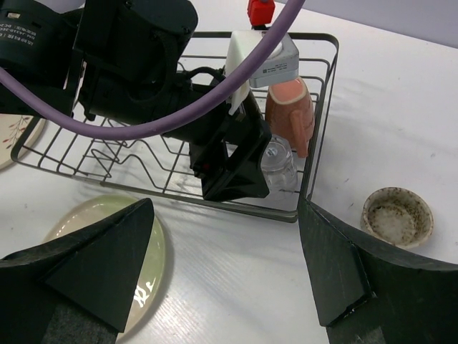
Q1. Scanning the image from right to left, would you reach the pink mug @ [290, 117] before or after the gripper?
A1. Before

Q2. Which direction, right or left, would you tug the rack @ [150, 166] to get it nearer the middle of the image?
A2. Right

